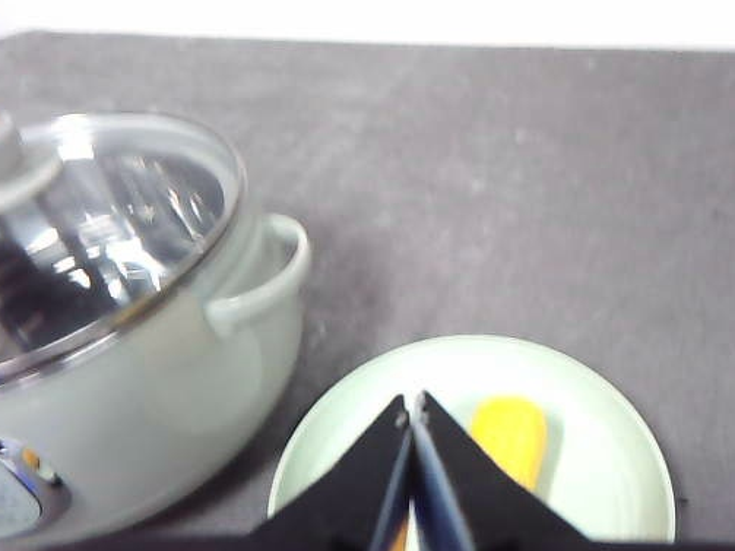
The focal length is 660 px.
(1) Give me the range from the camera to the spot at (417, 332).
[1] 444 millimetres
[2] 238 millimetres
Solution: [1]
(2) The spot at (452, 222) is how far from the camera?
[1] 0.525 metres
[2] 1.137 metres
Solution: [1]
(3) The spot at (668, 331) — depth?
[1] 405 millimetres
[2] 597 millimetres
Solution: [1]
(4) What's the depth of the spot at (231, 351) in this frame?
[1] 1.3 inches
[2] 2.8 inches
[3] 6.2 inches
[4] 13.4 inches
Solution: [4]
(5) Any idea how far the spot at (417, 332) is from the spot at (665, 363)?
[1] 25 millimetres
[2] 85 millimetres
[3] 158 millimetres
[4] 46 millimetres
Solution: [3]
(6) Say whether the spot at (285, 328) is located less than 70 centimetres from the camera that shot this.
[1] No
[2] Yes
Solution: [2]
